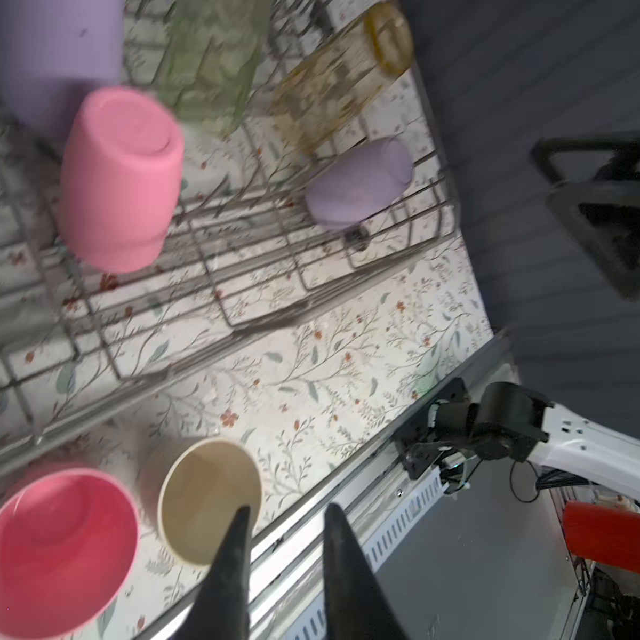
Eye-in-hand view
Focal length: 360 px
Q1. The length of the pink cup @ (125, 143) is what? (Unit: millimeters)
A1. approximately 119 mm

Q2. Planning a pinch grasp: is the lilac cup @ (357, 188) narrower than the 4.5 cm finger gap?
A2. nope

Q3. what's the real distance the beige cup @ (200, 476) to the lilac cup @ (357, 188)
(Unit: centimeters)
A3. approximately 30.5 cm

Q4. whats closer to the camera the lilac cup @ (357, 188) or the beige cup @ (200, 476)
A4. the beige cup

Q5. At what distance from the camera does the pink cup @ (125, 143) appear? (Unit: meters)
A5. approximately 0.209 m

